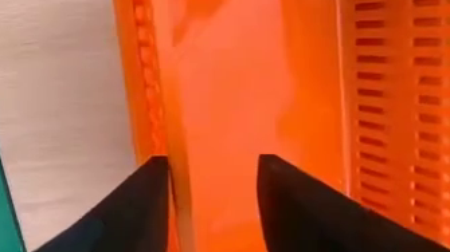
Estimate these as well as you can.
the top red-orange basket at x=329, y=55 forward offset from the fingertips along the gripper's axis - 100 mm
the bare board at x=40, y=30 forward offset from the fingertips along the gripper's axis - 114 mm
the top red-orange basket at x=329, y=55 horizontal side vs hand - right
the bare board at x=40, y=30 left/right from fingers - left by 74 mm
